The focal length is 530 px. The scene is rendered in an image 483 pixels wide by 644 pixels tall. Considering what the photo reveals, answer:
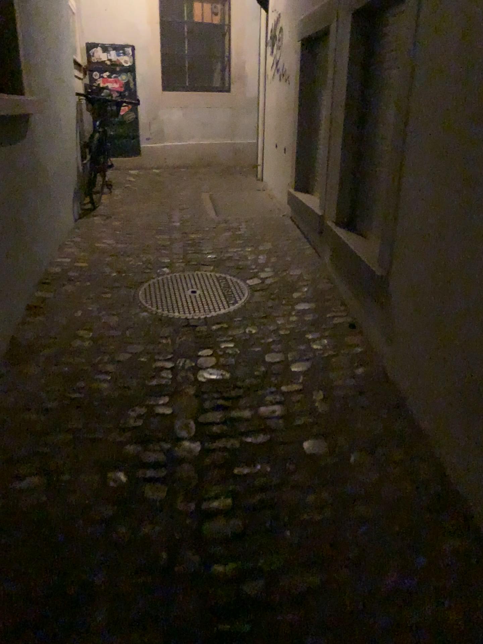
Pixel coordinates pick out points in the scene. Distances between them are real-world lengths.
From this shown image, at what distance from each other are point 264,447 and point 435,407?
0.62 m

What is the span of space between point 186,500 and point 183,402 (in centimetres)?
56

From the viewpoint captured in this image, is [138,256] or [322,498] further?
[138,256]

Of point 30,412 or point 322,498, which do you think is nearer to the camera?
point 322,498

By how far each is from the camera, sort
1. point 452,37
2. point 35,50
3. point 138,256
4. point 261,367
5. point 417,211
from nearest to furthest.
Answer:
point 452,37, point 417,211, point 261,367, point 35,50, point 138,256

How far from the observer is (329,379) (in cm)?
235

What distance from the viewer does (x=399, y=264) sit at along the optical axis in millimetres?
2232

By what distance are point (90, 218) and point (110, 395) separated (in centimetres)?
269

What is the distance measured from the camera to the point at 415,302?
6.59ft

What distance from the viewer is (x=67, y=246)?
386 centimetres

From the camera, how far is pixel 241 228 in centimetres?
445

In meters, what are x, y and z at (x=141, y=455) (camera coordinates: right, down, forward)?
(-0.35, 0.50, 1.89)

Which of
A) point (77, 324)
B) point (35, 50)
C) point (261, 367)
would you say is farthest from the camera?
point (35, 50)

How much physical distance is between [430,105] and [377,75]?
0.99 m

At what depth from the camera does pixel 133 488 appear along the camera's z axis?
1744mm

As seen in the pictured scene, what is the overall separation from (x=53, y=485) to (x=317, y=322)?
1.61 m

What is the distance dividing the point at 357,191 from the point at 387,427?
163 cm

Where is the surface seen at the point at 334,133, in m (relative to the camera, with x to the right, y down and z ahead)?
(0.62, -1.19, 3.49)

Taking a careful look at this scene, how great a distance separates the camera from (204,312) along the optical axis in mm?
3043

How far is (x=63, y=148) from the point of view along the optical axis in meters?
3.97

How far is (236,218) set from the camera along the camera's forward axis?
4715 millimetres

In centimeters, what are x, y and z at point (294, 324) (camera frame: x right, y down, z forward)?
(29, 5, 286)

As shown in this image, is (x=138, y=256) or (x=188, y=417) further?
(x=138, y=256)
